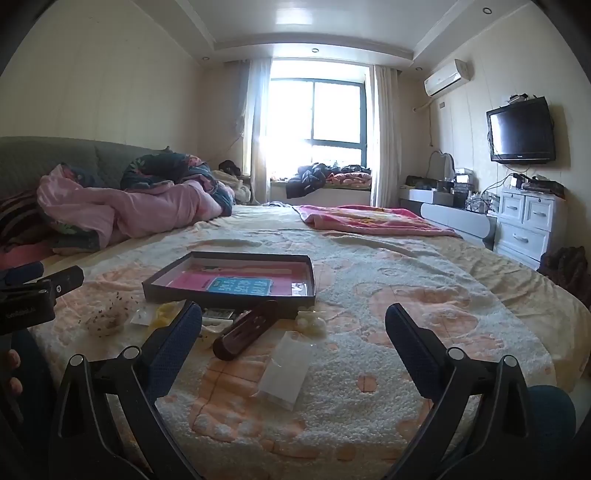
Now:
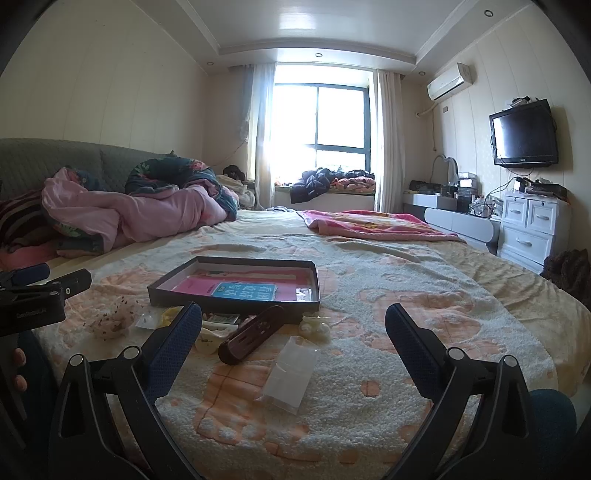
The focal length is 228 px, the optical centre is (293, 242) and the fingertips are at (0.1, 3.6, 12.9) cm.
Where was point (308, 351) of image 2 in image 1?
[304, 346]
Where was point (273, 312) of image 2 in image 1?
[269, 306]
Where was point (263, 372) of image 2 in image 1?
[259, 367]
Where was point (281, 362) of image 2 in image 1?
[276, 357]
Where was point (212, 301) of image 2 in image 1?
[207, 296]
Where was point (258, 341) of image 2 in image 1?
[253, 336]
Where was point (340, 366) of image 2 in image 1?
[336, 360]
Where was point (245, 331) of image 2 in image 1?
[240, 326]
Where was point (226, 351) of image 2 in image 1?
[220, 346]
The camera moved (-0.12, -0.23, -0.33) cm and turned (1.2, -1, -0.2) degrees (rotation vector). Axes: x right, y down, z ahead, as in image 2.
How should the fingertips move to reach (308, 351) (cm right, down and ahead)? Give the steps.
Same point in image 1: (304, 346)
Lens distortion: small
With the camera's turn undone = (304, 346) rotated by (-1.2, 1, 0.2) degrees = (308, 352)
Disparity in y = 352 − 351 = 1 px, too small to triangulate
Depth by eye ≈ 23.8 cm
Right of the camera ≈ 1.8 cm
Down from the camera ≈ 12.4 cm
From the fingertips = (right, down, depth) − fingertips = (1.8, 12.4, 23.8) − (0.1, 3.6, 12.9) = (1.7, 8.8, 10.9) cm
Would closing now pinch that exact spot? no
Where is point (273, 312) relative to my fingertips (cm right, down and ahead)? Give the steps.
Same point in image 1: (269, 306)
Lens distortion: small
With the camera's turn undone = (269, 306) rotated by (-1.2, 1, 0.2) degrees = (273, 311)
Disparity in y = 311 − 312 = -1 px, too small to triangulate
Depth by eye ≈ 29.3 cm
Right of the camera ≈ -2.6 cm
Down from the camera ≈ 9.3 cm
From the fingertips = (right, down, depth) − fingertips = (-2.6, 9.3, 29.3) − (0.1, 3.6, 12.9) = (-2.7, 5.7, 16.4) cm
Would closing now pinch that exact spot? no
